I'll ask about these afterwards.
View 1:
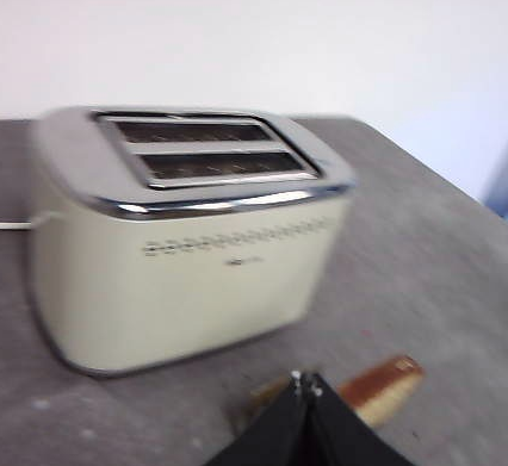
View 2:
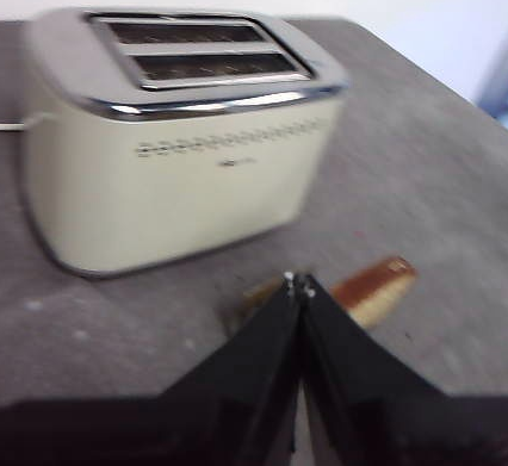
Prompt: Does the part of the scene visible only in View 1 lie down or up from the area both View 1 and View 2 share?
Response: Up.

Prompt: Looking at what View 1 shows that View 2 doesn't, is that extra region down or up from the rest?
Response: Up.

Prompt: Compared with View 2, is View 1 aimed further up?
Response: Yes.

